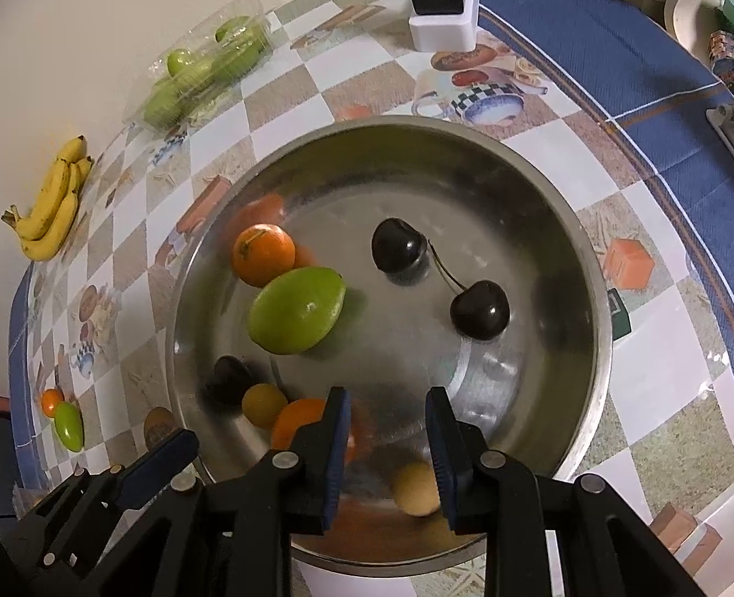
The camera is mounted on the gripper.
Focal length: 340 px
How far does the camera sit from the point at (x=567, y=56)? Roughly is fine. Spell it out.
one hundred seventy-six millimetres

Along the camera's optical axis, how much farther is the point at (x=370, y=42) than the point at (x=587, y=420)? Roughly is fine. Spell it out.
one hundred thirty-three millimetres

Which is further off, the point at (x=426, y=260) or the point at (x=256, y=58)?
the point at (x=256, y=58)

Estimate the camera's range to the point at (x=251, y=420). Roughly is fine. Spell it out.
one hundred sixty-seven millimetres

I'm wondering how far the point at (x=426, y=260) is from the point at (x=370, y=42). Roughly is fine. Spell it out.
two hundred twenty millimetres

Camera distance of the point at (x=254, y=37)? Roughly is fine. Spell it out.
two hundred forty-seven millimetres

